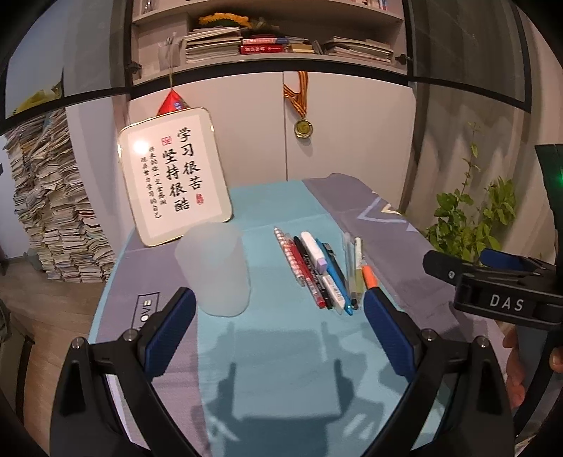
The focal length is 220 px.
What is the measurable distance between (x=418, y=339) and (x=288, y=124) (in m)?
0.704

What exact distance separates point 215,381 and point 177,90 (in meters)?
0.724

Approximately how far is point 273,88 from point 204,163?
0.387m

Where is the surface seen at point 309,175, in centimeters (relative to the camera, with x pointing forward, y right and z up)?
(77.1, 9.9, 19.9)

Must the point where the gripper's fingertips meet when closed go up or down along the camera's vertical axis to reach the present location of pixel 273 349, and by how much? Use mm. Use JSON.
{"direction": "down", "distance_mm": 97}

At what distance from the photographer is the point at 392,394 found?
15.1 centimetres

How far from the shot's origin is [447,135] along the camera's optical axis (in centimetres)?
61.5

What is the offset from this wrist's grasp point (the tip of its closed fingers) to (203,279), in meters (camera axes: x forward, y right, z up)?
(0.069, -0.079, -0.015)

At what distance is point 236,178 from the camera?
72.7cm

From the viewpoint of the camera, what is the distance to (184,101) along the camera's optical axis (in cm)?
50.6

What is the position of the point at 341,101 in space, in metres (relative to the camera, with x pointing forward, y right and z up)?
(0.623, 0.201, 0.438)

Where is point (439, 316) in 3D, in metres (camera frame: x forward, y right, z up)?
(0.217, 0.211, -0.117)

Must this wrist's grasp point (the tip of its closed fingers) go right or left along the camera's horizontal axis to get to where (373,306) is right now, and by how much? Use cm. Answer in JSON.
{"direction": "right", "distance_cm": 4.5}

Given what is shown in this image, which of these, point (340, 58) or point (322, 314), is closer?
point (322, 314)

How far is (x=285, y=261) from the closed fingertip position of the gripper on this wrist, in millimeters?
195

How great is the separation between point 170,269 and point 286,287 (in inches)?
7.41

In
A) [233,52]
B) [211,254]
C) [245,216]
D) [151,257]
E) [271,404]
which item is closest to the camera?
[271,404]

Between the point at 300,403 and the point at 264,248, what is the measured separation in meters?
0.242

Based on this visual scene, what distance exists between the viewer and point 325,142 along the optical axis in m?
0.705

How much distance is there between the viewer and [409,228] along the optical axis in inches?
14.91

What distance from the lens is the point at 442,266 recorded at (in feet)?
0.398

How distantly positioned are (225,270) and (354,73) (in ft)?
2.525

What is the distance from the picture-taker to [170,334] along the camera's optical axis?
0.252 ft

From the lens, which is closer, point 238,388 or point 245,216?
point 238,388

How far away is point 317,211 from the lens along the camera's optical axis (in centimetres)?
43.9

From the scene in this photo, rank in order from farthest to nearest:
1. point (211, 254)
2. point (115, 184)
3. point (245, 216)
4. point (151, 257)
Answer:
point (115, 184) → point (245, 216) → point (151, 257) → point (211, 254)

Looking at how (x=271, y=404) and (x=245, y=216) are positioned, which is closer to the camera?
(x=271, y=404)
